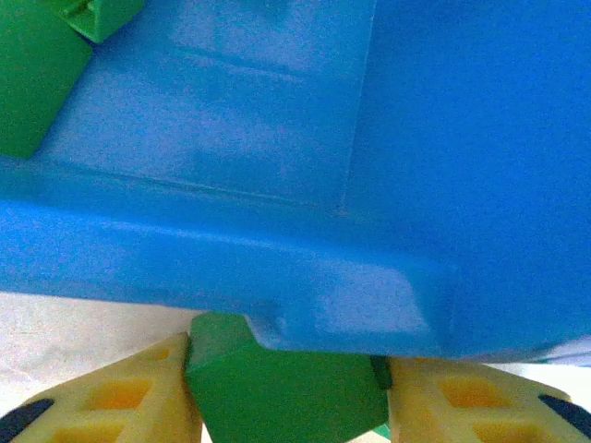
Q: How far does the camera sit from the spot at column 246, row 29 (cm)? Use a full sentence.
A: The z-distance from the camera to the spot at column 246, row 29 is 9.6 centimetres.
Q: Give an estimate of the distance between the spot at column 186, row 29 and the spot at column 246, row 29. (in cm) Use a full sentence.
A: The direct distance between the spot at column 186, row 29 and the spot at column 246, row 29 works out to 1.6 centimetres.
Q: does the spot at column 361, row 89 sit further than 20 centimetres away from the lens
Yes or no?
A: no
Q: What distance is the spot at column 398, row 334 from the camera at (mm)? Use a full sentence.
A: The spot at column 398, row 334 lies at roughly 52 millimetres from the camera.
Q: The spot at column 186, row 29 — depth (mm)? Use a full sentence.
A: The spot at column 186, row 29 appears at a camera distance of 94 millimetres.
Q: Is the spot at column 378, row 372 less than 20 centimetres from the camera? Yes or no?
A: yes
